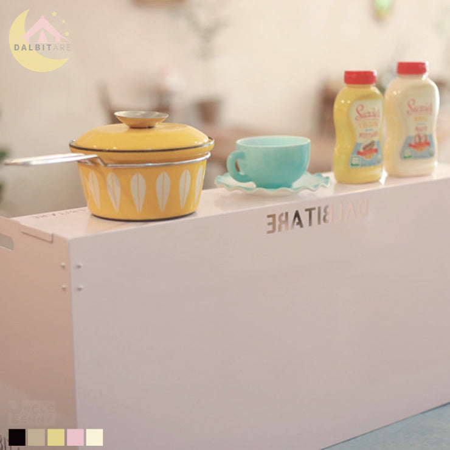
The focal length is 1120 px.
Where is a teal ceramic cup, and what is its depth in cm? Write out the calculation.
Location: (269, 160)
Opposite edges: (227, 165), (309, 155)
Span in the image = √((309 - 227)² + (165 - 155)²) = 83 px
Real span ≈ 11.6 cm
Distance = focal length · real span / span in the image = 1120 · 11.6 / 83 = 156.5 cm
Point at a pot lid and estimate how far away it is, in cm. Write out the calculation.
Location: (141, 134)
Opposite edges: (70, 142), (204, 134)
Span in the image = √((204 - 70)² + (142 - 134)²) = 134 px
Real span ≈ 17.1 cm
Distance = focal length · real span / span in the image = 1120 · 17.1 / 134 = 142.9 cm
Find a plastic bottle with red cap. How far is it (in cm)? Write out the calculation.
Location: (411, 122)
Opposite edges: (408, 176), (413, 62)
Span in the image = √((413 - 408)² + (176 - 62)²) = 114 px
Real span ≈ 16.9 cm
Distance = focal length · real span / span in the image = 1120 · 16.9 / 114 = 166.0 cm
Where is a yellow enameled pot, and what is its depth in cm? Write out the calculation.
Location: (138, 166)
Opposite edges: (6, 162), (204, 168)
Span in the image = √((204 - 6)² + (168 - 162)²) = 198 px
Real span ≈ 25.0 cm
Distance = focal length · real span / span in the image = 1120 · 25.0 / 198 = 141.4 cm
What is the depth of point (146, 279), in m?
1.415
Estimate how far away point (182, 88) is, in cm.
168.9
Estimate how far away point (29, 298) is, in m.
1.429
